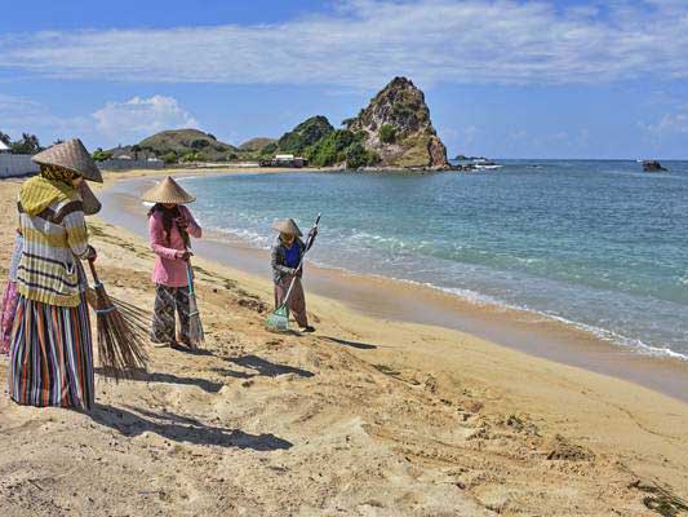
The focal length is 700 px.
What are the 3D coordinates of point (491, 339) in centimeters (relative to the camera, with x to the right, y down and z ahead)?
(198, 108, 941)

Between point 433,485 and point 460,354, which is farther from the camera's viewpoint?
point 460,354

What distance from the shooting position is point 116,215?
26.0 metres

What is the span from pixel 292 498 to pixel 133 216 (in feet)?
76.9

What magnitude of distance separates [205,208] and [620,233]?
60.3 feet

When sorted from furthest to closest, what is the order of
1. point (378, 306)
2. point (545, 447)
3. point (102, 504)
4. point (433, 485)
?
point (378, 306) > point (545, 447) > point (433, 485) > point (102, 504)

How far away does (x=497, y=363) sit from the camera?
26.2 ft

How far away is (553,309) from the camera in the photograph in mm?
11317

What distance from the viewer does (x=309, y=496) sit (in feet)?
12.8

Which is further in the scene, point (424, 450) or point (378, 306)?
point (378, 306)

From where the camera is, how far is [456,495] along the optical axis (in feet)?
13.4

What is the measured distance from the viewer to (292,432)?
489 cm

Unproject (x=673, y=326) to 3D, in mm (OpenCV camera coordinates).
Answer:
(4860, 1001, 10291)

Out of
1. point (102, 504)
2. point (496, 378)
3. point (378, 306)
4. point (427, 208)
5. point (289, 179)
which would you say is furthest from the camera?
point (289, 179)

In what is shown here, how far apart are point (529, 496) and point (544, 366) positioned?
4.04 metres

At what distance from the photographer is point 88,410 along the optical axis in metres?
4.51

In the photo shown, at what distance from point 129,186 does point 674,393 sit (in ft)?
147

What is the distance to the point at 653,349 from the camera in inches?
356

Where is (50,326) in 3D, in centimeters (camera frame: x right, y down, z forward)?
(-179, 41, 432)

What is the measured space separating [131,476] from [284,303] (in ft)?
14.2

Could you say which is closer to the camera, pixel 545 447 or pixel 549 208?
pixel 545 447

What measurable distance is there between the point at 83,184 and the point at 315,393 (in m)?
2.40

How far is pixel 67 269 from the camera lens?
432cm
